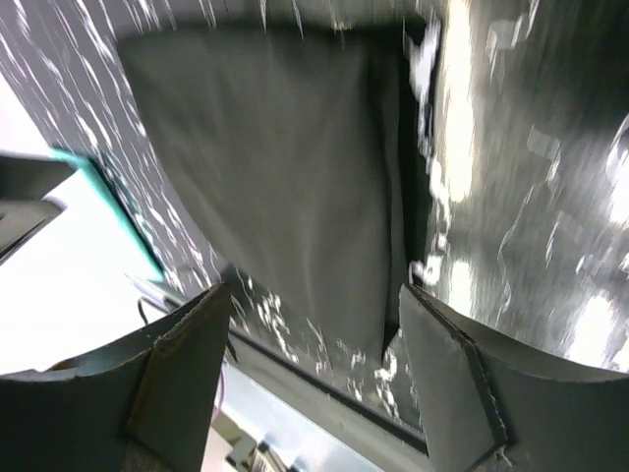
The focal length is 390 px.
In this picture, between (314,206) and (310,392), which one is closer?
(314,206)

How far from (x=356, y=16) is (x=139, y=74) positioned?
7.70 inches

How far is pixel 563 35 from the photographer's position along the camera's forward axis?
13.6 cm

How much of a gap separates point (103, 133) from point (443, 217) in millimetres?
437

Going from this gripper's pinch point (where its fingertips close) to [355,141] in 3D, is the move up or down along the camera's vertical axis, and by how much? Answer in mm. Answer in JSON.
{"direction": "up", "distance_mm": 67}

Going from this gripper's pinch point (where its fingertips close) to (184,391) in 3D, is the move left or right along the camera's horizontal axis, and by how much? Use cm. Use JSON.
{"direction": "left", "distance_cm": 3.2}

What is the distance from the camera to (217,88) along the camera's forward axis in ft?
0.81

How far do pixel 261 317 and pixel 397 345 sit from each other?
0.21 m

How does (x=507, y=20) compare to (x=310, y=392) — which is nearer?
(x=507, y=20)

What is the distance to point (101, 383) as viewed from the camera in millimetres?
61

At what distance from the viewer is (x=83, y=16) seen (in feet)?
1.11

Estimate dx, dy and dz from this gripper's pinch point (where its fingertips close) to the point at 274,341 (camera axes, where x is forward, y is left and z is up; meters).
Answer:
(0.360, 0.056, -0.115)

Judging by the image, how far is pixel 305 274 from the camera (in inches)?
10.69

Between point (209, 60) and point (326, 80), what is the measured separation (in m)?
0.10

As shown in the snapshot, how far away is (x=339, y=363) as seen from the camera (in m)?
0.42

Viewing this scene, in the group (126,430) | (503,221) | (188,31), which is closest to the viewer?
(126,430)

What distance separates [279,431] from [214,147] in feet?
2.23

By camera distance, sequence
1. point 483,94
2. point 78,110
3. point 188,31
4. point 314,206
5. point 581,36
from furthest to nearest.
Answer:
point 78,110, point 188,31, point 314,206, point 483,94, point 581,36

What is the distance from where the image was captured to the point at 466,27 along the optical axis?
0.15 m

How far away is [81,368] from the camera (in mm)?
70

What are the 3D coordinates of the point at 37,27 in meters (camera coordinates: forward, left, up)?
(0.413, 0.304, 0.231)

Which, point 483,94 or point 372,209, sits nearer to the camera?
point 483,94

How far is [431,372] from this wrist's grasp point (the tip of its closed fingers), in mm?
56

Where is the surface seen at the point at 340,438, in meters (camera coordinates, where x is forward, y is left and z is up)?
(0.556, -0.032, -0.287)

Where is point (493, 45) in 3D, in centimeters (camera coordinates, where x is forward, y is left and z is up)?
(15.2, -7.0, 7.7)

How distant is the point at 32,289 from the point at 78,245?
4.54 inches

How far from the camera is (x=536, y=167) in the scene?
16.8 centimetres
